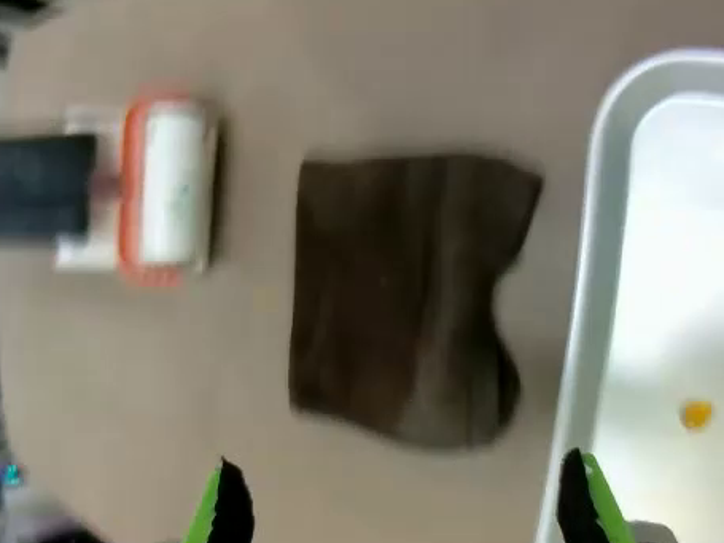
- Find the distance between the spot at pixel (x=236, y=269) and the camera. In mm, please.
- 425 mm.
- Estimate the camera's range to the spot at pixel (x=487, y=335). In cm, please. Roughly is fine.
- 30 cm.
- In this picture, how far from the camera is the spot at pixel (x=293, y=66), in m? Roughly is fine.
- 0.39 m.
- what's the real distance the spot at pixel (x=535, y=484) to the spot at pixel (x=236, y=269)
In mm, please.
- 258 mm.
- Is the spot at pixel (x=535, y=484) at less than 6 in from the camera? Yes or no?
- No.
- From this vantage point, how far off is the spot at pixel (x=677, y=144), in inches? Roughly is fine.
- 10 in.
